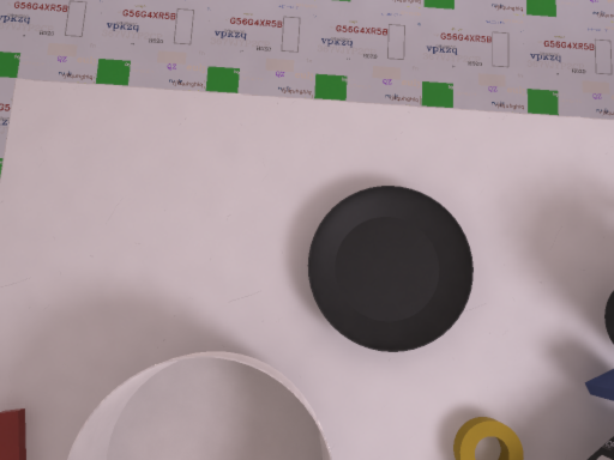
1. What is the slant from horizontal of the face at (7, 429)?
Around 0°
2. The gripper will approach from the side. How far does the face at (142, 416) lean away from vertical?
Around 90°
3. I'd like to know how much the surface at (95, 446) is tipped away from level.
Around 87°
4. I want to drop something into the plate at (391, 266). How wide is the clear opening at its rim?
Around 15.6 centimetres
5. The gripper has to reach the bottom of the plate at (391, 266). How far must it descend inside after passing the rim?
Around 1.9 centimetres
